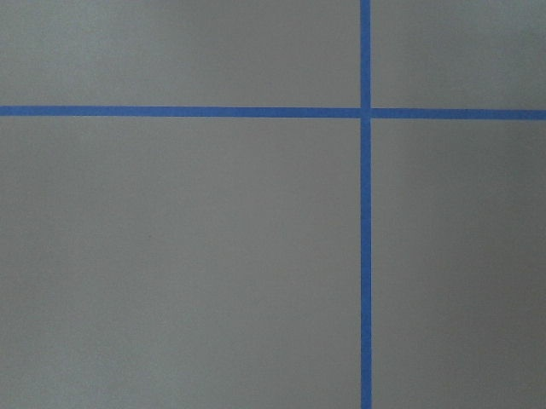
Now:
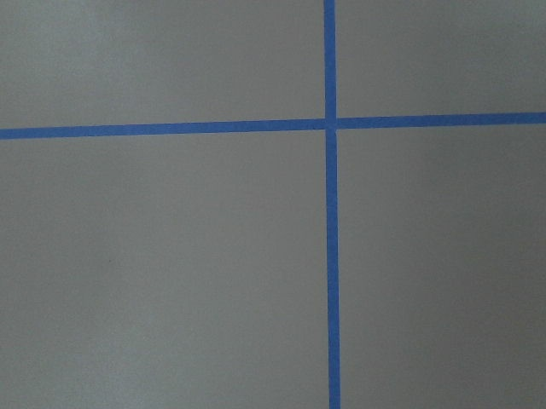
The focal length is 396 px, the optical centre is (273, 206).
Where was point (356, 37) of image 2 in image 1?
[390, 35]
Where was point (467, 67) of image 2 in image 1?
[489, 67]
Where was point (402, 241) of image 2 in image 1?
[429, 224]
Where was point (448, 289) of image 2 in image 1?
[471, 269]
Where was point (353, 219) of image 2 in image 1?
[385, 202]
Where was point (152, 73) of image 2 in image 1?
[196, 59]
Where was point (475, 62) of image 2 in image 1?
[497, 62]
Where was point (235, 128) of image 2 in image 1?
[275, 113]
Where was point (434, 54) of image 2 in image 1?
[460, 54]
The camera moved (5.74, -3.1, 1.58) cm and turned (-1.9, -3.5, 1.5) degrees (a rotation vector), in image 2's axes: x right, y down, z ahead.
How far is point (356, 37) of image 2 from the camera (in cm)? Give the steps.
Match in image 1: (390, 35)
Lens distortion: small
With the camera's turn undone = (390, 35) rotated by (1.9, 3.5, -1.5) degrees = (414, 12)
Parallax in x = 414 − 356 = 58 px
Pixels from centre = 414 − 273 = 141 px
Depth = (focal length × move right − pixels from centre × move ahead) / parallax = (396 × 5.74 − 141 × 1.58) / 58 = (2273.04 − 222.78) / 58 = 2050.26 / 58 = 35.3 cm
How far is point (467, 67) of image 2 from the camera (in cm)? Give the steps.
Match in image 1: (489, 67)
Lens distortion: small
With the camera's turn undone = (489, 67) rotated by (1.9, 3.5, -1.5) degrees = (520, 40)
Parallax in x = 520 − 467 = 53 px
Pixels from centre = 520 − 273 = 247 px
Depth = (focal length × move right − pixels from centre × move ahead) / parallax = (396 × 5.74 − 247 × 1.58) / 53 = (2273.04 − 390.26) / 53 = 1882.78 / 53 = 35.5 cm
